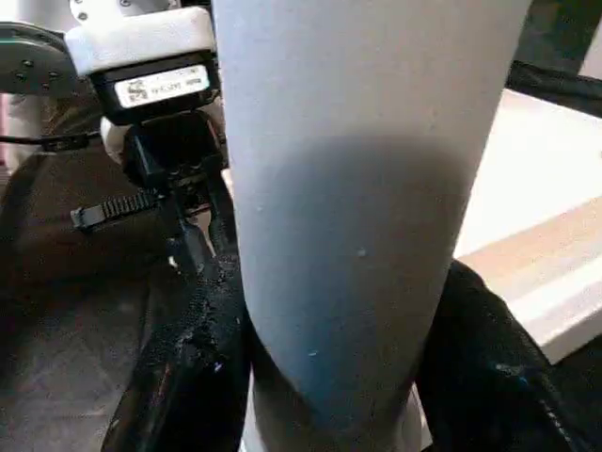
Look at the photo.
**depth from camera for the spot at (388, 56)
(Unit: cm) Format: JSON**
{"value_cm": 4.2}

**I'm wondering how far the spot at (387, 138) is from the spot at (325, 124). (Unit: cm) Format: JSON**
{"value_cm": 0.8}

**How far away from the viewer does the tube at (367, 188) sit in cm? Format: JSON**
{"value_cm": 5.0}

**Not the pixel distance, the real one: how far is the spot at (383, 145) from the tube at (367, 188) in cm? Format: JSON**
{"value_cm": 0.6}

**the depth at the spot at (307, 109) in cm? Format: JSON**
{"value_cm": 4.7}

